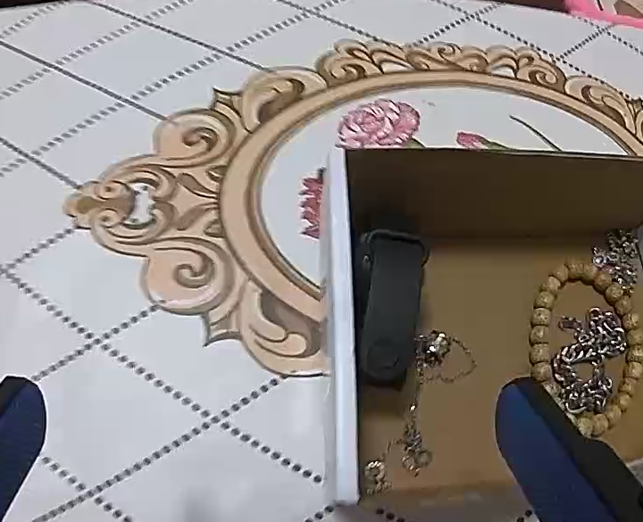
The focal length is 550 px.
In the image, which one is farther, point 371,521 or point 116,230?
point 116,230

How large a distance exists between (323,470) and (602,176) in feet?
0.555

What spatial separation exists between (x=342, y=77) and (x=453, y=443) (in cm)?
20.1

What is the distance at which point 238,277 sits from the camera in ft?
0.803

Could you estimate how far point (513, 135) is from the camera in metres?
0.289

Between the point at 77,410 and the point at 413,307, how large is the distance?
5.78 inches

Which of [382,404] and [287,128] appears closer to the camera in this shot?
[382,404]

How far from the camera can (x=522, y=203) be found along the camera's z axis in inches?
8.99

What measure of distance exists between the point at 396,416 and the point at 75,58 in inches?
10.63

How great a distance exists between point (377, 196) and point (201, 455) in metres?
0.127

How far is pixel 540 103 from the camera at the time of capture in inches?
11.84

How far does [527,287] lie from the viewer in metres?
0.250

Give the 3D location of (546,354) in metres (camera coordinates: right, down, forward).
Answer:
(0.103, 0.044, 0.234)

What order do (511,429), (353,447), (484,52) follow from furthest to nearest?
(484,52), (353,447), (511,429)

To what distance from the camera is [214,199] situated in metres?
0.260

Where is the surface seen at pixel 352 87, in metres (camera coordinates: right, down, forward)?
(0.018, -0.096, 0.294)

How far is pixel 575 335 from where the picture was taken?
9.50 inches

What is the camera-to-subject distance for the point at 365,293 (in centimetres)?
19.4

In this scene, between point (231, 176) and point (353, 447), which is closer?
point (353, 447)

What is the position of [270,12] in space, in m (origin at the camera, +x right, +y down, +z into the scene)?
(-0.030, -0.155, 0.316)

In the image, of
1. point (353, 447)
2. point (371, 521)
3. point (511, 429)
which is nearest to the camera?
point (511, 429)

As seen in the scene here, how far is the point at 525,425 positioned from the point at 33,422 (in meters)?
0.100

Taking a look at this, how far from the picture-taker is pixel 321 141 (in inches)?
10.94
